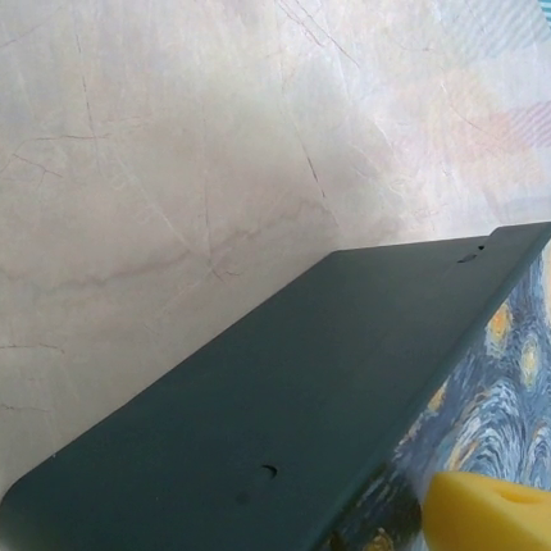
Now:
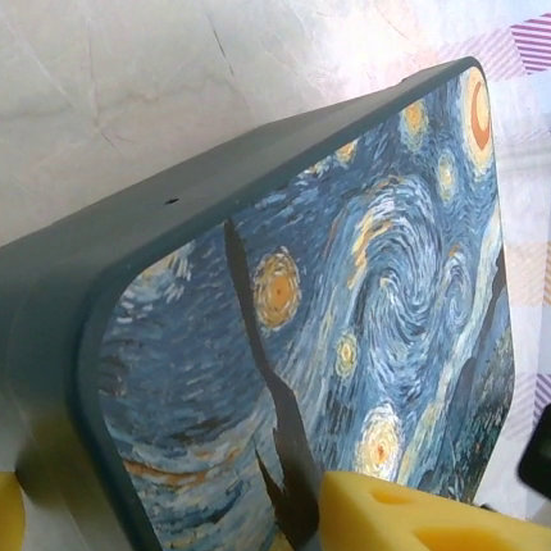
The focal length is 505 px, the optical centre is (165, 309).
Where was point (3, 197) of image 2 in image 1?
[133, 343]
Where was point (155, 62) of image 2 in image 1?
[259, 198]
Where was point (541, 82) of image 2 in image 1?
out of view
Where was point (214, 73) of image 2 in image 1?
[308, 198]
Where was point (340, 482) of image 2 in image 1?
on the gripper
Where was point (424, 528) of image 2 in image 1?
on the gripper
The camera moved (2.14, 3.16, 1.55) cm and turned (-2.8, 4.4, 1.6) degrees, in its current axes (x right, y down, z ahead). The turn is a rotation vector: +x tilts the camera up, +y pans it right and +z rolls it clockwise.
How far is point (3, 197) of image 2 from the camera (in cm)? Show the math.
In image 1: (133, 343)
Lens distortion: small
Corrected for the turn = (133, 343) rotated by (2.8, -4.4, -1.6) degrees = (95, 320)
Parallax in y = 320 - 197 = 123 px
Pixels from centre = 320 - 309 = 11 px
Depth = (focal length * move down - pixels from centre * move ahead) / parallax = (505 * 3.16 - 11 * 1.55) / 123 = (1595.8 - 17.05) / 123 = 1578.75 / 123 = 12.8 cm
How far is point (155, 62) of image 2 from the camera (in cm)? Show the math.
In image 1: (259, 198)
Lens distortion: small
Corrected for the turn = (259, 198) rotated by (2.8, -4.4, -1.6) degrees = (217, 171)
Parallax in y = 171 - 62 = 109 px
Pixels from centre = 171 - 309 = -138 px
Depth = (focal length * move down - pixels from centre * move ahead) / parallax = (505 * 3.16 - (-138) * 1.55) / 109 = (1595.8 - (-213.9)) / 109 = 1809.7 / 109 = 16.6 cm
